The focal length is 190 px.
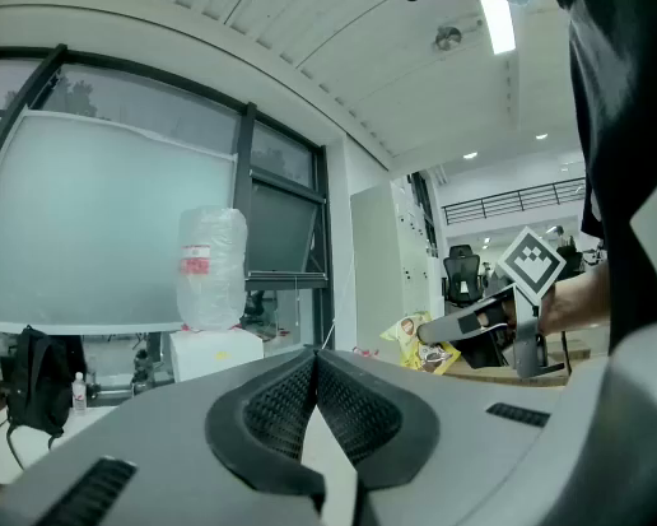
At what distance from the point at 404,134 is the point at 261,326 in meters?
3.125

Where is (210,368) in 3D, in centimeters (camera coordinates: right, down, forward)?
(-39.7, 36.9, 54.4)

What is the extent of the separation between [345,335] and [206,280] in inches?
57.51

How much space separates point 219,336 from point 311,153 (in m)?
2.314

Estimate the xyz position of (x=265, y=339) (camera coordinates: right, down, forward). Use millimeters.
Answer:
(-547, 679, 1575)

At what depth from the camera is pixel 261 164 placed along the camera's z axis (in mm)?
1623

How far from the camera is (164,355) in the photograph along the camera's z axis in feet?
3.103

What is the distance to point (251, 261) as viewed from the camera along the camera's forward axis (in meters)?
1.406

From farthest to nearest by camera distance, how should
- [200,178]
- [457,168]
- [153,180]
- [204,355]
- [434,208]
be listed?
[434,208] > [457,168] > [200,178] > [153,180] > [204,355]

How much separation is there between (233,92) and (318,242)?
5.559 ft

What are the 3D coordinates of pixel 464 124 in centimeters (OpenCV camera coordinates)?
(198.7, -196.5, 208.9)

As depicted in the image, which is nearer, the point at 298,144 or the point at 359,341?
the point at 359,341

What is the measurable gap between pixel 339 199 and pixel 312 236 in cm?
48.8

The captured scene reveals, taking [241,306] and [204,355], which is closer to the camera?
[204,355]

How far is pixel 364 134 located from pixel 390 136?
1.512 feet

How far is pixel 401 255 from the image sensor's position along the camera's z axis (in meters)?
1.536

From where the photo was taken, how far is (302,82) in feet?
4.805

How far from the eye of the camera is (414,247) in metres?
1.801

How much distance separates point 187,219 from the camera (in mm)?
606

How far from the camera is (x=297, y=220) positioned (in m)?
1.860

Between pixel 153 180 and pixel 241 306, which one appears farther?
pixel 153 180

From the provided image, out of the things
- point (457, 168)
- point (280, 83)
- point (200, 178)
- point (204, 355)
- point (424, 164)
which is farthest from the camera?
point (457, 168)

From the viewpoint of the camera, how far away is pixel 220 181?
126.2cm
